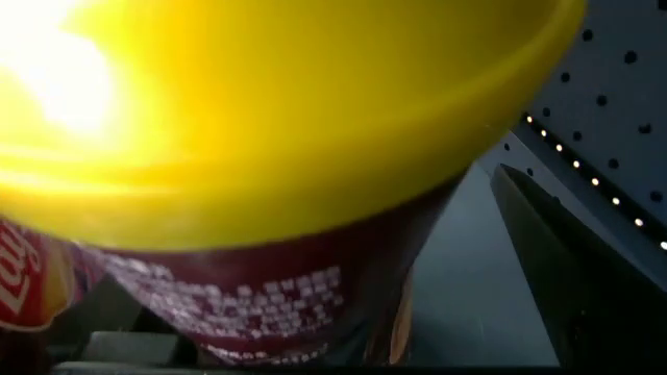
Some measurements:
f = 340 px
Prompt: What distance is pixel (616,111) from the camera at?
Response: 0.175 m

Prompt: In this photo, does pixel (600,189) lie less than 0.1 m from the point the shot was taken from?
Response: no

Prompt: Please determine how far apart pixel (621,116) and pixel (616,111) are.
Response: 0.003 m

